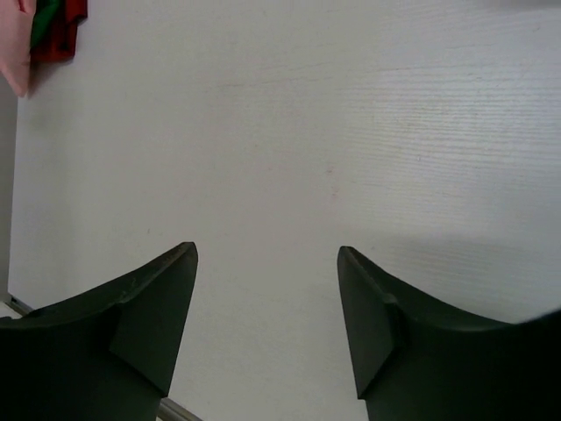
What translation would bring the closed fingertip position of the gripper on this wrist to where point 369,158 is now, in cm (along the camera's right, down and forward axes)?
(8.1, -6.5, 14.1)

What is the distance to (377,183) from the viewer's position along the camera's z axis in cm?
28.6

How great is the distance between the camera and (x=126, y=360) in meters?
0.084

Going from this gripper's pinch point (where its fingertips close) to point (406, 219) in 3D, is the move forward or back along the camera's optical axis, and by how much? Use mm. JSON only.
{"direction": "forward", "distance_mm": 124}

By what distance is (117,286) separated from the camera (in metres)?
0.095

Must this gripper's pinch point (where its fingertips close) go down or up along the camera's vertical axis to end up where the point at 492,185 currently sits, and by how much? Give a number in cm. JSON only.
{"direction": "up", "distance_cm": 3.8}

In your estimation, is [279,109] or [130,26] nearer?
[279,109]

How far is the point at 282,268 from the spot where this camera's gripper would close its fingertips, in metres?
0.191

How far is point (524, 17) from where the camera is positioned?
0.762ft

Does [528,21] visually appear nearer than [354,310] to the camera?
No

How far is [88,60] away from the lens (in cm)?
53.6

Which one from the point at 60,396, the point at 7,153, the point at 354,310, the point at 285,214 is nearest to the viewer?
the point at 60,396

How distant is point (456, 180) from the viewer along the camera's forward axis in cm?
25.4

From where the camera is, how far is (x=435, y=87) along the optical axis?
0.262 m

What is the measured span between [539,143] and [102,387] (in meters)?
0.275

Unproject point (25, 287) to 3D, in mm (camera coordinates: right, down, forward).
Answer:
(-500, 140, 665)

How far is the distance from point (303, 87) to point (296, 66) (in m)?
0.023

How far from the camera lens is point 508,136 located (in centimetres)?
23.6

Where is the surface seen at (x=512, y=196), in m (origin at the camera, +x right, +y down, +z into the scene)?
(0.160, -0.014, 0.235)

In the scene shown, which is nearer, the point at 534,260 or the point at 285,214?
the point at 534,260

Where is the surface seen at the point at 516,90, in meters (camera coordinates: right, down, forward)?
(0.163, -0.086, 0.234)

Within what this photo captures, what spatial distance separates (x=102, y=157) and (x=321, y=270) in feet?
1.283

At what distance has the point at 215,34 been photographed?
15.23 inches

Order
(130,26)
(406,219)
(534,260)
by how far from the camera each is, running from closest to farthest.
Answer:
(534,260) → (406,219) → (130,26)

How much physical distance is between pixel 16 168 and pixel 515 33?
836 millimetres

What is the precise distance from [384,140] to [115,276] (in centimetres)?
41.6

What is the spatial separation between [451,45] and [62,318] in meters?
0.296
